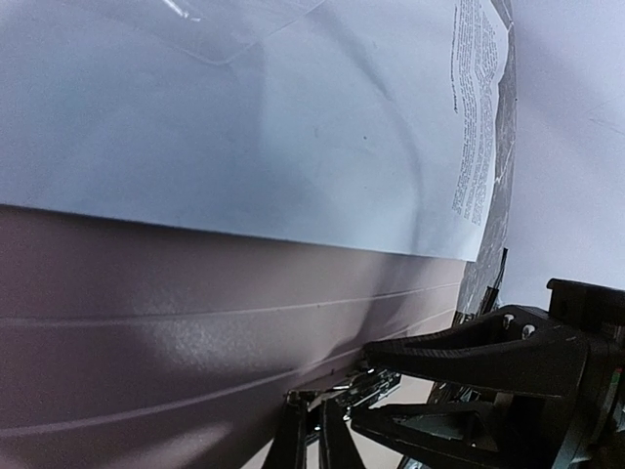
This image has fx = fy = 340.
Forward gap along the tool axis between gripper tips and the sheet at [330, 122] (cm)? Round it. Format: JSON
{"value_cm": 2}

